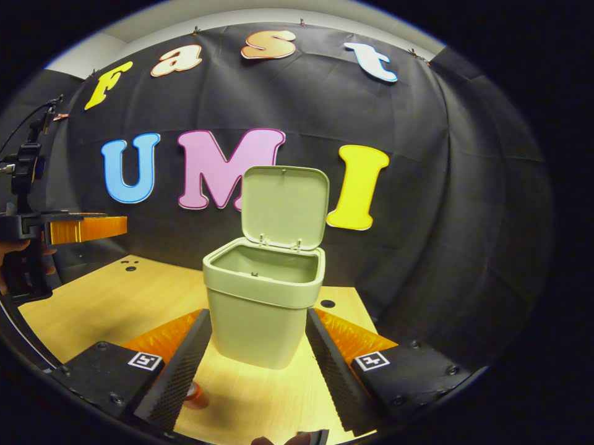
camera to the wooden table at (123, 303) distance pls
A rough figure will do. 41 centimeters
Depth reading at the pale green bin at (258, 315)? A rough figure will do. 28 centimeters
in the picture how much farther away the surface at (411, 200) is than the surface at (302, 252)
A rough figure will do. 16 centimeters
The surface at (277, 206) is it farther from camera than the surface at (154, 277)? no
